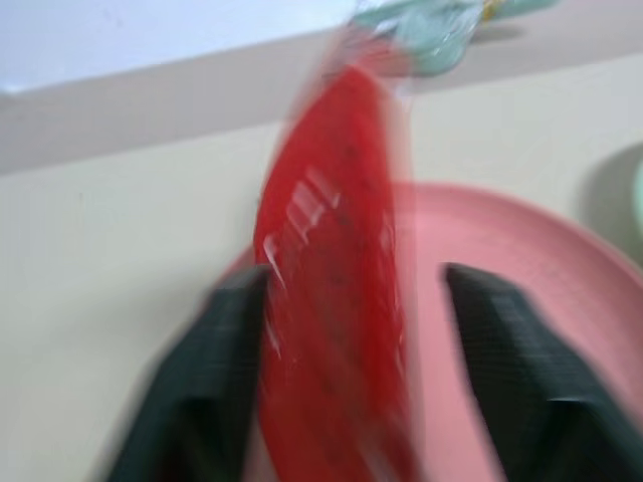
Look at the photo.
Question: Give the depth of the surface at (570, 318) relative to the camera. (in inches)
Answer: 6.6 in

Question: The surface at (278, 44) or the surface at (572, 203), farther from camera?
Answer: the surface at (278, 44)

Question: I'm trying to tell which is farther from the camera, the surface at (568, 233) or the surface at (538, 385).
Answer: the surface at (568, 233)

